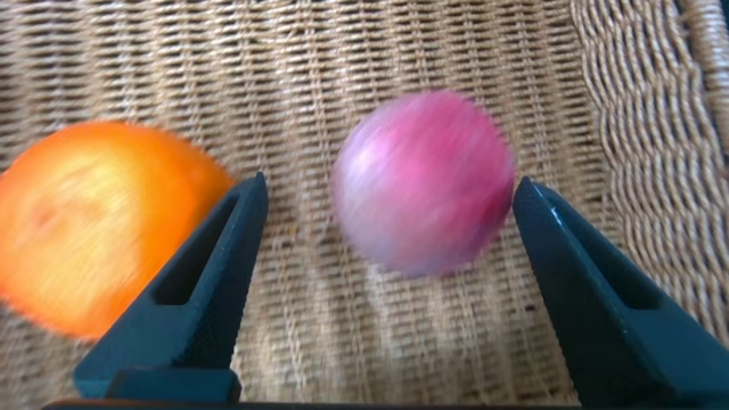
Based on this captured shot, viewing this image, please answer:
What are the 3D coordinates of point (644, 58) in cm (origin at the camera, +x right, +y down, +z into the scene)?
(13.0, -6.9, 16.8)

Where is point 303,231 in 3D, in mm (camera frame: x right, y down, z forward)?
(-28, 11, 176)

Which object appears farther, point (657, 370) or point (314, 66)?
point (314, 66)

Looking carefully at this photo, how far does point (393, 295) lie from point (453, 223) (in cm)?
7.0

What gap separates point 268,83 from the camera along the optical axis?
0.180 meters

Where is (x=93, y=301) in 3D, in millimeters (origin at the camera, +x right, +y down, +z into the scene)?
(-70, 24, 96)

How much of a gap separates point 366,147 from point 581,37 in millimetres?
156

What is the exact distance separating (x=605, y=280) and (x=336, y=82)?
0.473 feet

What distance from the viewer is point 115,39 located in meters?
0.173

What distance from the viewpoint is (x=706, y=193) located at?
0.151 m

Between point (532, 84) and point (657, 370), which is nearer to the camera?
point (657, 370)

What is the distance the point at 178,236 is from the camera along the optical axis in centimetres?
10.3

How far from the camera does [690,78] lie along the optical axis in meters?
0.152

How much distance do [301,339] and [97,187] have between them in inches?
4.22

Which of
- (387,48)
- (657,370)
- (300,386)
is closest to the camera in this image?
(657,370)

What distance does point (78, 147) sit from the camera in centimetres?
10.0

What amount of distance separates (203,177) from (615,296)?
4.44 inches

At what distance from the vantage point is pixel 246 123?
0.177 metres

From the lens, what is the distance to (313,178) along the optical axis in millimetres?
179

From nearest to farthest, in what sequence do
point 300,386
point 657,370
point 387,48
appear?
point 657,370 < point 300,386 < point 387,48

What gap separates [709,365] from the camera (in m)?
0.069

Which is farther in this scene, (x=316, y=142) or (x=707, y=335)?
(x=316, y=142)

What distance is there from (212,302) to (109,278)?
0.035m
